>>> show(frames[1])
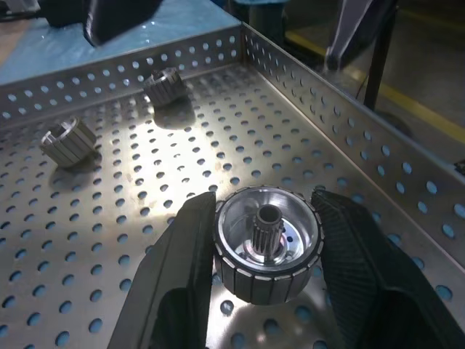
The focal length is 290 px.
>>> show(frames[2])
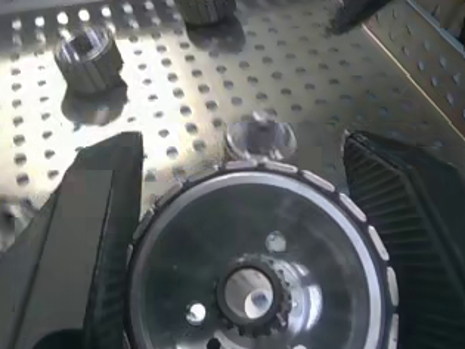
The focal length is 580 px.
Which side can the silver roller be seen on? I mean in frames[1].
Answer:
left
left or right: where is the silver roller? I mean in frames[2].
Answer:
left
